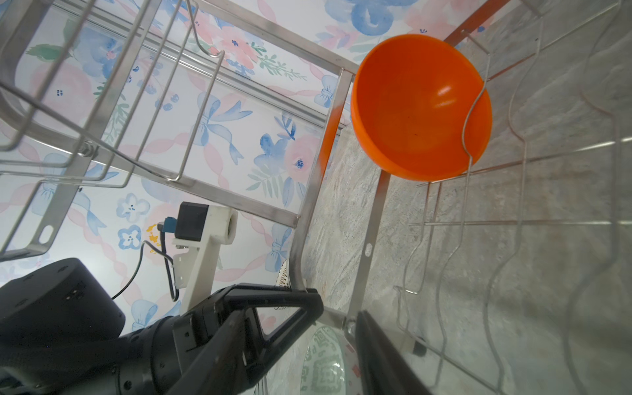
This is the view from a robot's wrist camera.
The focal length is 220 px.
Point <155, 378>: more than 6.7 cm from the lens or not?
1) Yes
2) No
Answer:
1)
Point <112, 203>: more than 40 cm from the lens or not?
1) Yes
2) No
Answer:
1)
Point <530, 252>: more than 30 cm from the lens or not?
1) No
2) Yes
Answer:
1)
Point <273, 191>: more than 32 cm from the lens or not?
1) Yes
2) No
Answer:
1)
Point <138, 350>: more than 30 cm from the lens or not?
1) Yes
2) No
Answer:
2)
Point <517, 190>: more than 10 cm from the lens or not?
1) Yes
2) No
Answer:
1)
